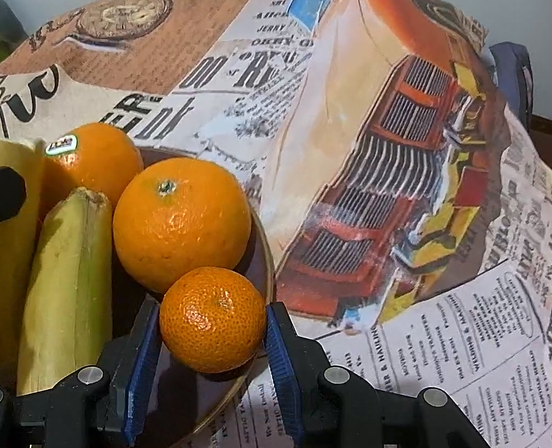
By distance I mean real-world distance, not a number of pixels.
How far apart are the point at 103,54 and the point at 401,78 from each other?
1.035ft

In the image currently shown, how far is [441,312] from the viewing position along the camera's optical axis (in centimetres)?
14.3

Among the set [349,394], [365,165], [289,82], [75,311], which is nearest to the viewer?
[349,394]

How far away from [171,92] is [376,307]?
24.7cm

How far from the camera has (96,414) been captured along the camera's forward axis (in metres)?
0.06

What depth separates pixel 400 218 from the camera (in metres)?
0.18

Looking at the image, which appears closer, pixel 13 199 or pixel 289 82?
pixel 13 199

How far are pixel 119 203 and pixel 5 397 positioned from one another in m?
0.10

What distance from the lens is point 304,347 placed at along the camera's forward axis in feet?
0.30

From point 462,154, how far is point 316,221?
0.13 m

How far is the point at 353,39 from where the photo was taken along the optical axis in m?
0.28

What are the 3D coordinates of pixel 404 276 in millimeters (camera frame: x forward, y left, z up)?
(156, -64, -25)

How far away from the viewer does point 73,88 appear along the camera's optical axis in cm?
28.6

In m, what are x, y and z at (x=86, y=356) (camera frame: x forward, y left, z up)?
(0.090, 0.060, -0.044)

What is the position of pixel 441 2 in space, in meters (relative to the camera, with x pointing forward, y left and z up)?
(0.359, -0.254, 0.306)

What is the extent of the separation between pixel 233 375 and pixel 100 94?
29.3 centimetres

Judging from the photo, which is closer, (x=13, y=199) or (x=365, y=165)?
(x=13, y=199)

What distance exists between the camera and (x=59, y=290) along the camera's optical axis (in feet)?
0.32

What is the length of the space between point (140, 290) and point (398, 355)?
12.2 cm

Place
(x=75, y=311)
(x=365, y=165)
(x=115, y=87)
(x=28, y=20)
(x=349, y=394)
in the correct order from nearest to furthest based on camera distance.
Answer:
(x=349, y=394)
(x=75, y=311)
(x=365, y=165)
(x=115, y=87)
(x=28, y=20)

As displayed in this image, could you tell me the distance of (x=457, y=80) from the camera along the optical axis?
0.26 metres

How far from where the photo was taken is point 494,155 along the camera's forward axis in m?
0.22
